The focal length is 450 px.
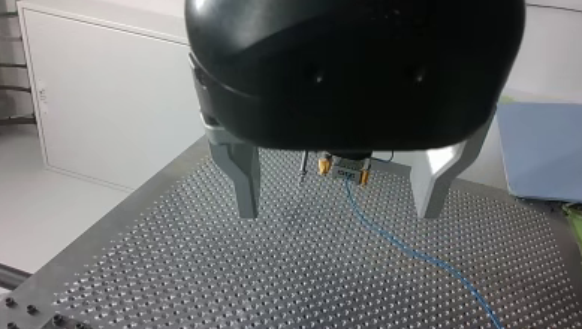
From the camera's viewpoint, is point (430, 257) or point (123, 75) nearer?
point (430, 257)

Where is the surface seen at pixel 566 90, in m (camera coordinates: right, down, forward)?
(0.874, -0.235, 1.436)

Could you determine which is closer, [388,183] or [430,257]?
[430,257]

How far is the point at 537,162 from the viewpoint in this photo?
1078mm

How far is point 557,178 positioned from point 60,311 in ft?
3.316

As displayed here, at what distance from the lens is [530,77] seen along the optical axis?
145.2 centimetres

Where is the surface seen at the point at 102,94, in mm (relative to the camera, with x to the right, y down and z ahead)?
(-727, -267, 1798)

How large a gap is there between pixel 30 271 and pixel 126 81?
74.3cm

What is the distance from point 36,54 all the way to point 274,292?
1.615 metres

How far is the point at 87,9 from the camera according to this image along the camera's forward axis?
1.750 metres

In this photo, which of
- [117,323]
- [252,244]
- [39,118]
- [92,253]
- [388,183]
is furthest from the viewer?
[39,118]

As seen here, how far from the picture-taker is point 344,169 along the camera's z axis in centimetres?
69.3

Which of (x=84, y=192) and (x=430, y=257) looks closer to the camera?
(x=430, y=257)

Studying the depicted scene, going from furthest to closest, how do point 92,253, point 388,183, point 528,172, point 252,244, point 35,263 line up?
1. point 35,263
2. point 528,172
3. point 388,183
4. point 252,244
5. point 92,253

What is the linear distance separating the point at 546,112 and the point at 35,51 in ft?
5.902

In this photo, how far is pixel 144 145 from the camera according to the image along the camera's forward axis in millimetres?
1849

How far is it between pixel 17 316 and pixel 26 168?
175.0 cm

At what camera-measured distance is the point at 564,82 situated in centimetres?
142.7

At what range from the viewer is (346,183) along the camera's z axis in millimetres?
948

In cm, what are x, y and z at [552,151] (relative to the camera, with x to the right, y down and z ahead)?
(64.4, -3.1, 110.6)

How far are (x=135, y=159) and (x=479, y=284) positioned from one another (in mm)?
1518

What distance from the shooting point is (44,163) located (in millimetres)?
2063

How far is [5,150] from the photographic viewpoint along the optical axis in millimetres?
2174
